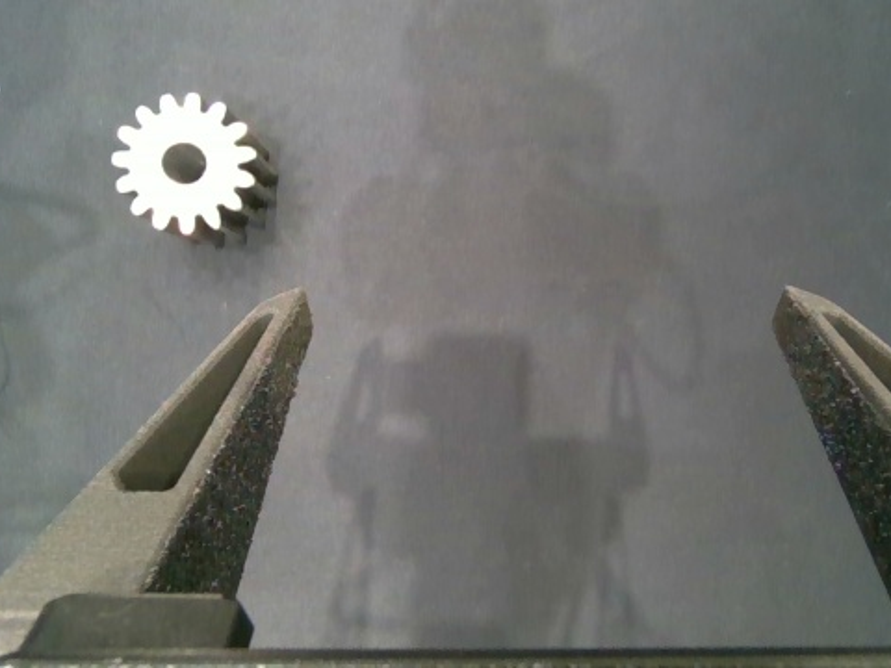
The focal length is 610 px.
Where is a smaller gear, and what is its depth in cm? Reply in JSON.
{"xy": [201, 177], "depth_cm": 23.6}
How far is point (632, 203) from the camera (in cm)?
26.0
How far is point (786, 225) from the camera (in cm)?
26.5
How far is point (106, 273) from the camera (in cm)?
24.2
